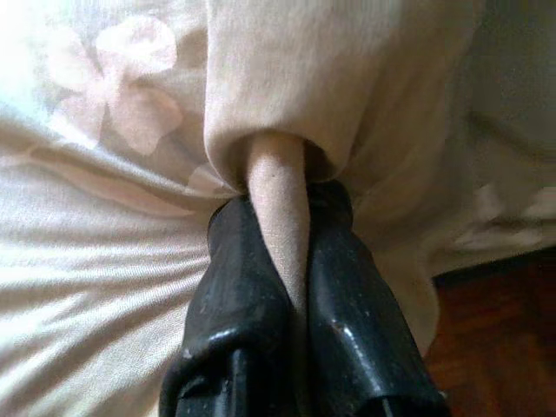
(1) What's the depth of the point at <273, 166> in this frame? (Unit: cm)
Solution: 6.1 cm
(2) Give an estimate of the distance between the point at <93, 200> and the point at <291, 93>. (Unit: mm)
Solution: 69 mm
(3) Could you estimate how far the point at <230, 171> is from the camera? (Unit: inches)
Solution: 2.7 in
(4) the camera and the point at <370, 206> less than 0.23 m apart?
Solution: yes
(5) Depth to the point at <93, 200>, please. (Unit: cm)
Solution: 9.8 cm
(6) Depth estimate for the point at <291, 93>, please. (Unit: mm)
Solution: 58 mm
